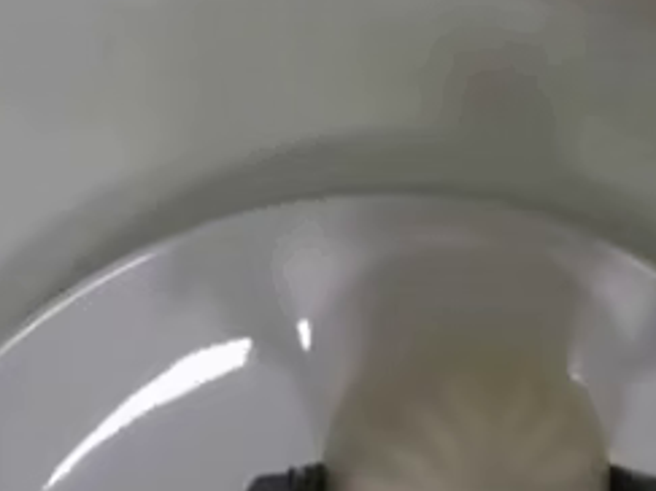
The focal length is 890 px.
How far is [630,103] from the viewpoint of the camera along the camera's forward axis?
0.276 m

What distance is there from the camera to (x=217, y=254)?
25.0 centimetres

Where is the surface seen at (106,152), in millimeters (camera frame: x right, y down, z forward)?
(-65, -27, 273)

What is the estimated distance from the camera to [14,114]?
27.3 cm

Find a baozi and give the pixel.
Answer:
(462, 449)

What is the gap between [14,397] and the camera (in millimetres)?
250

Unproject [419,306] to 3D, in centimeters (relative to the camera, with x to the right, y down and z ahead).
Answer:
(2.8, 1.8, 25.7)

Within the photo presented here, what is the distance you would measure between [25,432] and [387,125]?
0.448ft

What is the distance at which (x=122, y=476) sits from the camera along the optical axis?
260 millimetres

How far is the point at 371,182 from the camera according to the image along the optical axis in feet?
0.897

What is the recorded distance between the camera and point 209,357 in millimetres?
258

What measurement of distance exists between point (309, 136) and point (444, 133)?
0.042 metres

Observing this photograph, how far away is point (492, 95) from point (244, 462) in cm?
13.5

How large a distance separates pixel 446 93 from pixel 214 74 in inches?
2.79

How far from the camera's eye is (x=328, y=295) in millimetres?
256
